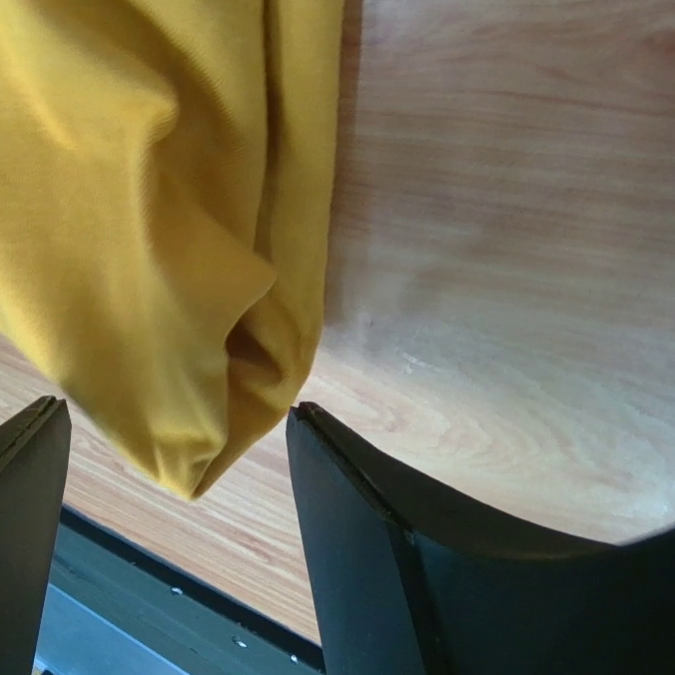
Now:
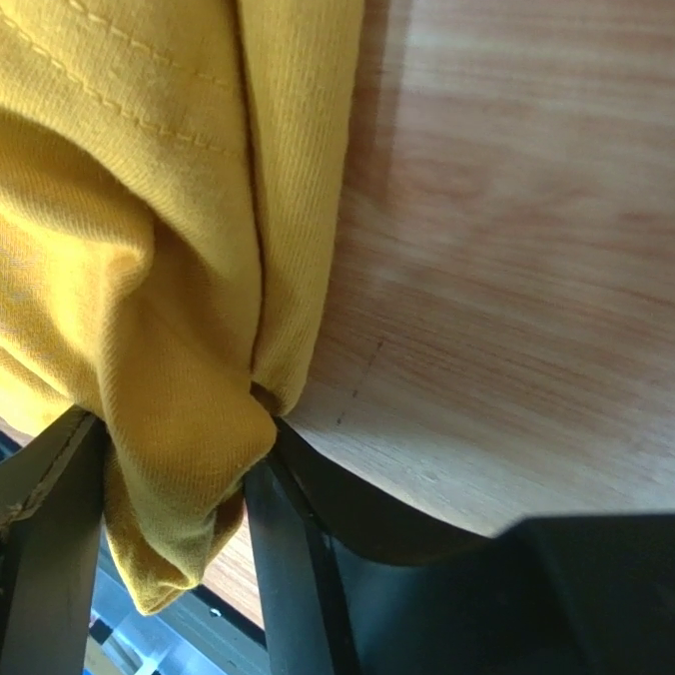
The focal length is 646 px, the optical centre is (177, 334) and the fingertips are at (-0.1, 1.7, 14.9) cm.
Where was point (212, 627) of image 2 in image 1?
[167, 611]
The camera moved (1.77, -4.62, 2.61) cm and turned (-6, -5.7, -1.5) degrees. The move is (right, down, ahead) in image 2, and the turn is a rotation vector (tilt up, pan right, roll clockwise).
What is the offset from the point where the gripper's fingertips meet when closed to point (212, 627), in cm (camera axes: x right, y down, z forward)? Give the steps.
Match in image 1: (167, 611)
Lens distortion: small
With the camera's turn undone = (167, 611) rotated by (6, 5.7, 1.5) degrees = (224, 535)
Parallax in y = 535 - 627 = -92 px
Pixels from centre = 535 - 334 = 201 px
Depth = (focal length × move down - pixels from centre × move ahead) / parallax = (646 × (-4.62) - 201 × 2.61) / (-92) = (-2984.52 - 524.61) / (-92) = -3509.13 / (-92) = 38.1 cm
Right of the camera ≈ 2.0 cm
Down from the camera ≈ 17.4 cm
Offset = (right, down, depth) - fingertips = (2.0, 17.4, 38.1) - (-0.1, 1.7, 14.9) = (2.1, 15.7, 23.2) cm
Between the fingers? no
